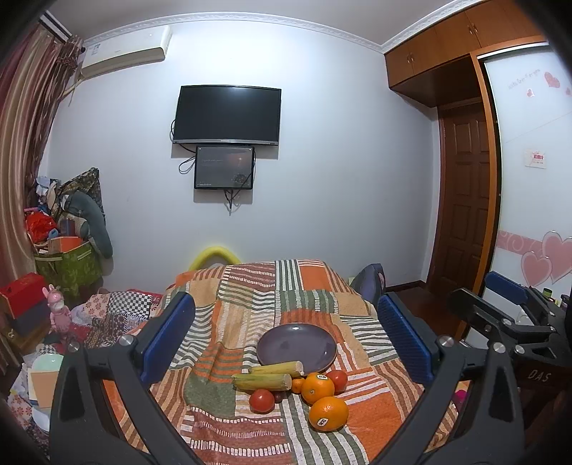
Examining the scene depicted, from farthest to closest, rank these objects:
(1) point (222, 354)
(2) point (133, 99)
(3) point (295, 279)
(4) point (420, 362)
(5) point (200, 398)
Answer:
(2) point (133, 99), (3) point (295, 279), (1) point (222, 354), (5) point (200, 398), (4) point (420, 362)

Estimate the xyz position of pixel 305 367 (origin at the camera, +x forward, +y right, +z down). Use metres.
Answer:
(0.416, 0.042, 0.301)

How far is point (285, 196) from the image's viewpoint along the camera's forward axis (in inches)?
61.65

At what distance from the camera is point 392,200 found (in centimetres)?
181.5

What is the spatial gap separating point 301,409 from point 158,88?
74.21 inches

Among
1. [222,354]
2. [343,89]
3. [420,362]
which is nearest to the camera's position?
[420,362]

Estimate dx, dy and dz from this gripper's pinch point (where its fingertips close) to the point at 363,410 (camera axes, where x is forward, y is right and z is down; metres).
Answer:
(0.153, 0.140, 0.294)

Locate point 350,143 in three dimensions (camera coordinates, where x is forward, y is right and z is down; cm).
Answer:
(161.4, 50.9, -70.1)

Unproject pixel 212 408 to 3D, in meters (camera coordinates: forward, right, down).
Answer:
(0.286, -0.135, 0.324)

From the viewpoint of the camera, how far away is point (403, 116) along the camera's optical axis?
1.69 meters

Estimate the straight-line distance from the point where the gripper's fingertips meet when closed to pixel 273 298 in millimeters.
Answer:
633

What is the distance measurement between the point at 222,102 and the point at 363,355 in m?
1.54

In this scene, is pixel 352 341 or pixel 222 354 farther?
pixel 352 341

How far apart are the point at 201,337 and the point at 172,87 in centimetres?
161.7

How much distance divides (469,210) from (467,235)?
23.8 cm

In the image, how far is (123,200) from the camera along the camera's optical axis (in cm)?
125.7

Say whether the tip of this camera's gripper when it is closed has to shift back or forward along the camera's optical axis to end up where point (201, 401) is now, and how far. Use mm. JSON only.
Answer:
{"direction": "forward", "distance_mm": 158}

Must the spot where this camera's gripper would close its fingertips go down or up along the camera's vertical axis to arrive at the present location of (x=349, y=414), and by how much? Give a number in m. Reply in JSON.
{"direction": "down", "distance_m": 0.295}

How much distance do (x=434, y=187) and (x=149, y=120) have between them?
105.00 inches

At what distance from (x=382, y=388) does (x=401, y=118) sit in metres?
2.15

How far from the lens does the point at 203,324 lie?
22.25 inches

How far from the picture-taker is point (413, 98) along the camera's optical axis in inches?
65.72

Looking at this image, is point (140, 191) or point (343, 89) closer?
point (140, 191)

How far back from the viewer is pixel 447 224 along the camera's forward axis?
1796 mm

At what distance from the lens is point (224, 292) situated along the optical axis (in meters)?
0.69

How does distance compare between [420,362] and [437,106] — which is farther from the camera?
[437,106]

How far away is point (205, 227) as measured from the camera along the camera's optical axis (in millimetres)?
1463
